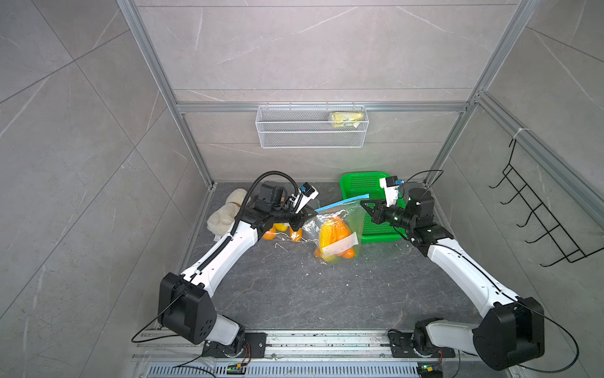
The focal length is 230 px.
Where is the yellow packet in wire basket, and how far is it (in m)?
(341, 119), 0.864 m
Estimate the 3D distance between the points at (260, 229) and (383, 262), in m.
0.592
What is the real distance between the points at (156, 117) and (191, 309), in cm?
75.8
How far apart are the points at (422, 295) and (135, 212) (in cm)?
105.6
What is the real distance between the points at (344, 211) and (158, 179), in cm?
69.9
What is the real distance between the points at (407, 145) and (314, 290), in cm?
79.3
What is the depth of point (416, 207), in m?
0.613
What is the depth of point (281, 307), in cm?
83.3
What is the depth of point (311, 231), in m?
0.793
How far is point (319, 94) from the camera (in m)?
0.908
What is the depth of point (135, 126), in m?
0.745
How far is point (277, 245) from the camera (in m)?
0.989
